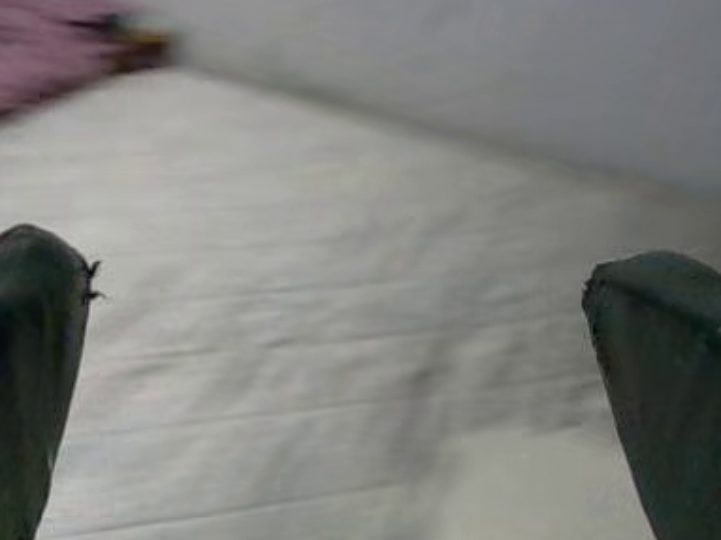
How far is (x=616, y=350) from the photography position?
0.10m

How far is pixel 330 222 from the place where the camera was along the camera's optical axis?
0.98m

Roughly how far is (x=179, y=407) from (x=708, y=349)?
0.63 meters

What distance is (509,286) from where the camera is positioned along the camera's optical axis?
2.982 ft

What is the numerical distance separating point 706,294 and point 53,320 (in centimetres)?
6.9

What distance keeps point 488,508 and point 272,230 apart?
0.55m

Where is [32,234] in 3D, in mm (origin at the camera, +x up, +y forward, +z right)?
(4, 87, -39)

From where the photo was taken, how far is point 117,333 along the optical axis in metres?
0.74

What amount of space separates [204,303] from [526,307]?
355 millimetres

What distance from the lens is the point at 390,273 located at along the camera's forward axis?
899 millimetres

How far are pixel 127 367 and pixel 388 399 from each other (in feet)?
0.80

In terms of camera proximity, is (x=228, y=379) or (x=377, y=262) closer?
(x=228, y=379)

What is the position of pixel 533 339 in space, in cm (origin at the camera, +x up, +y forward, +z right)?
(-7.3, 83.5, 17.8)

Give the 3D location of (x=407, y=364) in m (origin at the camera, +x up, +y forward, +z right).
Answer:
(-0.092, 0.771, 0.044)

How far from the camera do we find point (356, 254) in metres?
0.92

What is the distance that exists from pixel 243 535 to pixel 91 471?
0.13 m

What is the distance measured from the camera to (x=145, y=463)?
0.61 meters

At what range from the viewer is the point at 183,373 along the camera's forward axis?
707mm

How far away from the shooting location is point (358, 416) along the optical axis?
69.9 centimetres
